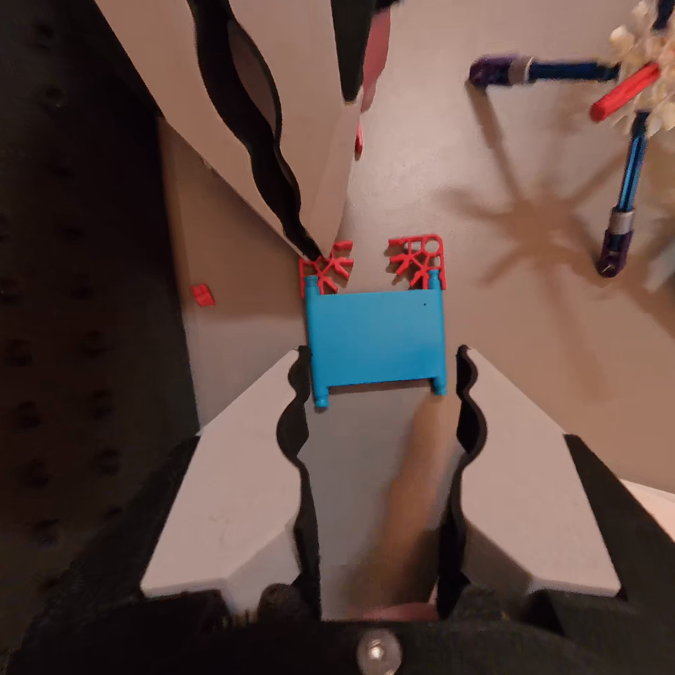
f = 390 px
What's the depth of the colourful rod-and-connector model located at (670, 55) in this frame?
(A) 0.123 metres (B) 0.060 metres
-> A
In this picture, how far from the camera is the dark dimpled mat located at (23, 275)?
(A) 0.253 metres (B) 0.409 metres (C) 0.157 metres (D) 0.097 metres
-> C
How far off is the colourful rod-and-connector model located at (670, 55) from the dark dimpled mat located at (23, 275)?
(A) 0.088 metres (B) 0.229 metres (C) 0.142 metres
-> B
